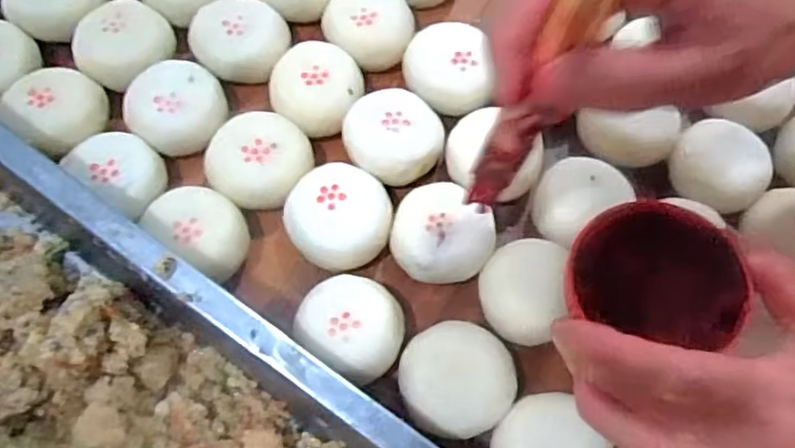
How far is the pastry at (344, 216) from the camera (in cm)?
31.0
